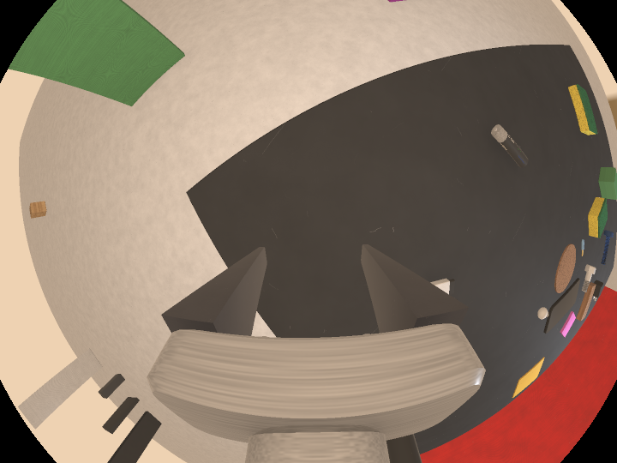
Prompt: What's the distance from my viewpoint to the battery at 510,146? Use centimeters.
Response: 15.8 centimeters or so.

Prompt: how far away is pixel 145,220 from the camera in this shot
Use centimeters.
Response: Depth: 86.6 centimeters.

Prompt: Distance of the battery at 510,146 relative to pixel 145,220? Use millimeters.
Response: Roughly 1291 millimeters.

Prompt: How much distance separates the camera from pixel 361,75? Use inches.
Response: About 27.4 inches from the camera.

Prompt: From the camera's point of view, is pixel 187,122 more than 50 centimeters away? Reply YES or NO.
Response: YES.

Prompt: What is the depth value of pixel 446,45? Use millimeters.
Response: Maybe 614 millimeters.

